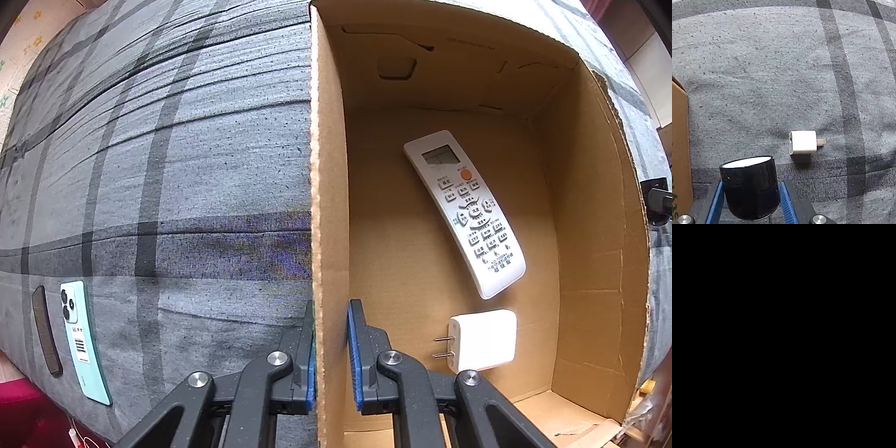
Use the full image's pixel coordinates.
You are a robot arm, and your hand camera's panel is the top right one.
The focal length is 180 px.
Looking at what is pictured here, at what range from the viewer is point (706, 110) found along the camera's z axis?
8.70 inches

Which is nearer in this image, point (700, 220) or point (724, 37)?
point (700, 220)

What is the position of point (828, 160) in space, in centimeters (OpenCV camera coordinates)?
(5.9, 6.0, 22.7)

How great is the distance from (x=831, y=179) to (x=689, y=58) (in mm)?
261

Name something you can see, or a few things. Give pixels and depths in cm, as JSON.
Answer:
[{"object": "black jar", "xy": [750, 187], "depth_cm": 10.4}]

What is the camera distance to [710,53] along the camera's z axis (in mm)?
238

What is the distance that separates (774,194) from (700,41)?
242 millimetres

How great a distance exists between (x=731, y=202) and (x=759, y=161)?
0.03 m

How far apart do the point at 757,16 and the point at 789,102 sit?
0.494ft

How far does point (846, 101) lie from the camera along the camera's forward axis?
24.5cm

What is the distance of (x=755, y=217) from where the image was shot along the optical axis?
0.11m

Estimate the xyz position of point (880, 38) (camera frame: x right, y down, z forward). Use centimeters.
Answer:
(18.1, -13.8, 28.3)

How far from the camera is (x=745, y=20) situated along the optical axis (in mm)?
259

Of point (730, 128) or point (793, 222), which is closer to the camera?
point (793, 222)

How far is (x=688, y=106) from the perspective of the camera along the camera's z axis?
22.2cm

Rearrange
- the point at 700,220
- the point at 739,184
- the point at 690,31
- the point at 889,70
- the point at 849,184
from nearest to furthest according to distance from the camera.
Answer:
the point at 700,220 < the point at 739,184 < the point at 849,184 < the point at 690,31 < the point at 889,70

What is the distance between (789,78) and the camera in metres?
0.24

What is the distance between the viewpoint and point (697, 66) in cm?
23.1
